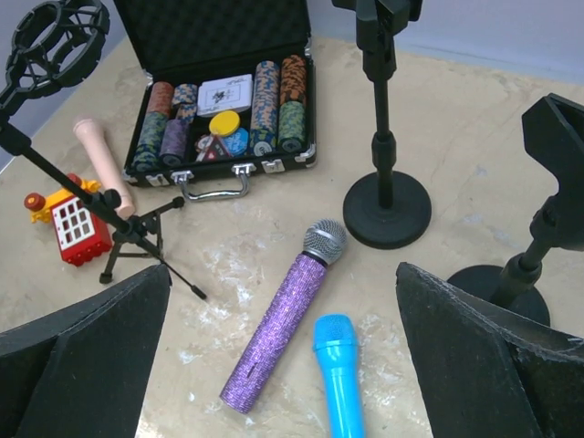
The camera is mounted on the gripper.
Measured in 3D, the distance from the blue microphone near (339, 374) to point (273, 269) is 16.3 cm.
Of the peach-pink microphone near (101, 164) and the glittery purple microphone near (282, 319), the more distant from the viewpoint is the peach-pink microphone.
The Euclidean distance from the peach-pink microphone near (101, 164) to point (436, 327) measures 63.7 cm.
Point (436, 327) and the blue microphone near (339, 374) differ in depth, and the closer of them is point (436, 327).
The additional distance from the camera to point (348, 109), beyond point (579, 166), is 41.7 cm.
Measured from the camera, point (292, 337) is 46.3 cm away.
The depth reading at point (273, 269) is 51.1 cm.
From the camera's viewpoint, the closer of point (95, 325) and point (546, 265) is point (95, 325).
